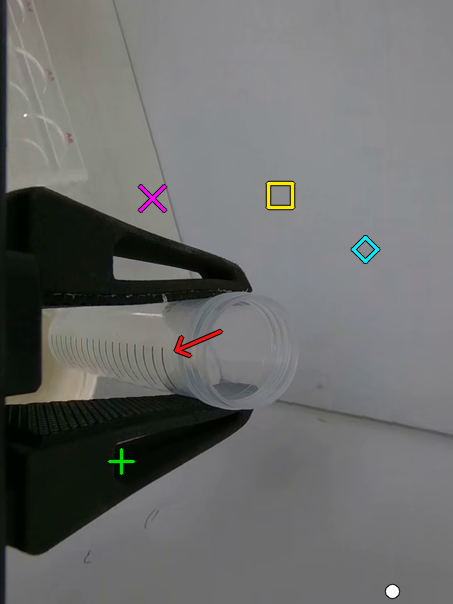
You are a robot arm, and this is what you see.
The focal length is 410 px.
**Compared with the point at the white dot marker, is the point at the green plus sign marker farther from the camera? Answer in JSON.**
{"answer": false}

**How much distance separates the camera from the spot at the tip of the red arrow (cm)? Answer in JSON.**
{"answer_cm": 14.2}

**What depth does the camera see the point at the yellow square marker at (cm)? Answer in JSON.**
{"answer_cm": 27.0}

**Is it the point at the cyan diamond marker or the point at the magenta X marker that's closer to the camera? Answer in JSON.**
{"answer": "point at the cyan diamond marker"}

